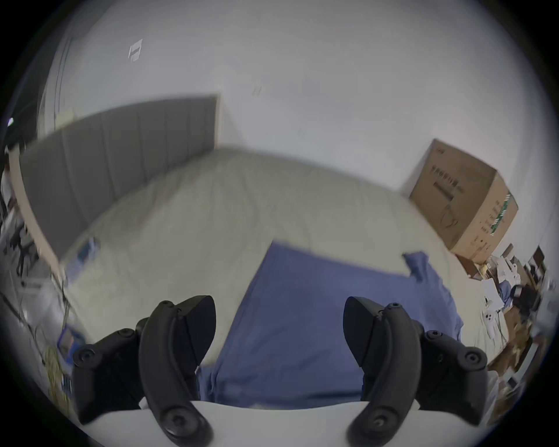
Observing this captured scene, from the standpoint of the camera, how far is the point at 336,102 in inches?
31.40

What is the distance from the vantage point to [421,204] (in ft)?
2.884

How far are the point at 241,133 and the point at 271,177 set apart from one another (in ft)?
1.615

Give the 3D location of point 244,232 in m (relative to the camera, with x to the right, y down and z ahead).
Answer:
(-0.100, 0.023, 0.466)

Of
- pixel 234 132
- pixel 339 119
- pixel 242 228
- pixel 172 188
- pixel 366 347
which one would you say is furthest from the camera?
pixel 234 132

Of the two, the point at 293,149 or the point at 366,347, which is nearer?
the point at 366,347

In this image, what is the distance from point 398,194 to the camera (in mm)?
1006

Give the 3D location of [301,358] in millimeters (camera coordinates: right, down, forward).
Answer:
(37, 230, 221)

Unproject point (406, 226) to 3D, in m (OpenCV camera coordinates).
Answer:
(0.603, 0.013, 0.641)

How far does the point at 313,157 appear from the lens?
3.411 ft

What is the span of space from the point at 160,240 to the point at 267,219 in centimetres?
33.5

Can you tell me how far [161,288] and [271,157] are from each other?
3.390 ft

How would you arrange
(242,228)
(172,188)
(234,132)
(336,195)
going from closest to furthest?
(242,228) → (172,188) → (336,195) → (234,132)

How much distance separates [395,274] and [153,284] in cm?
63.4

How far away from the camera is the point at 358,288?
1.163 feet

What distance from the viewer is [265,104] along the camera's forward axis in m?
0.888

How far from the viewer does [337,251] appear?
453 millimetres

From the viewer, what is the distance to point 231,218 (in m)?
0.508

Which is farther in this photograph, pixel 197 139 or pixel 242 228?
pixel 197 139

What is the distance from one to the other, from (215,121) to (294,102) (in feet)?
1.770

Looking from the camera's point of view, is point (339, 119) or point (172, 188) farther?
point (339, 119)

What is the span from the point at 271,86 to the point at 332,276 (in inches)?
43.16

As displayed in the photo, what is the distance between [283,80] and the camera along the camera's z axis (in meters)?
0.772
